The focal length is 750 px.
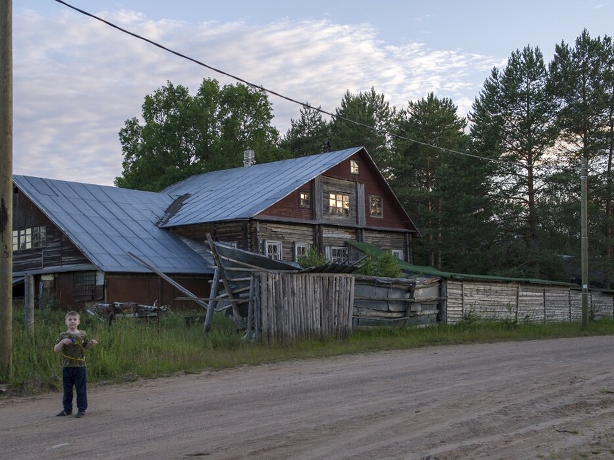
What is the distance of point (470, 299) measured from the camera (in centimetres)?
2723

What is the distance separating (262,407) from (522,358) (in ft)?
28.1

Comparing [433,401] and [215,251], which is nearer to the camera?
[433,401]

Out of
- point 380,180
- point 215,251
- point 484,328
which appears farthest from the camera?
point 380,180

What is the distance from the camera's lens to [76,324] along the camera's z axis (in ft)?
33.1

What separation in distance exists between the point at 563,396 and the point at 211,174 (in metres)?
33.8

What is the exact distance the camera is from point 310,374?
1396 centimetres

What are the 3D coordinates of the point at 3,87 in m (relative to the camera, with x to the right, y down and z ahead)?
(-5.01, -2.35, 12.30)

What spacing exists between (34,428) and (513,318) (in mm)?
23805

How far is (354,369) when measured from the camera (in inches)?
582

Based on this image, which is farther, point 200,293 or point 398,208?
point 398,208

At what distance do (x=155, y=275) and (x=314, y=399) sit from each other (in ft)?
63.2

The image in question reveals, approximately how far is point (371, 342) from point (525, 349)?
13.2 ft

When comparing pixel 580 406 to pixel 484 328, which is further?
pixel 484 328

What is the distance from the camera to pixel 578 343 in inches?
874

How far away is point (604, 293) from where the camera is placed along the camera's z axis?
37208 mm

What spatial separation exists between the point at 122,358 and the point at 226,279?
6.08 meters

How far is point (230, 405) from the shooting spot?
10.5 meters

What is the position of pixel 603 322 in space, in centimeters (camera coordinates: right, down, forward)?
(1329, 414, 3369)

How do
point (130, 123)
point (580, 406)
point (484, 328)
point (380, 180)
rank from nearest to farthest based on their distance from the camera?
point (580, 406)
point (484, 328)
point (380, 180)
point (130, 123)

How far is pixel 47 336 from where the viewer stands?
14.6 meters

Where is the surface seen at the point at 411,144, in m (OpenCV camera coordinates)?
(8.08, -6.63, 57.93)

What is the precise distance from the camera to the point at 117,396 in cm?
1165
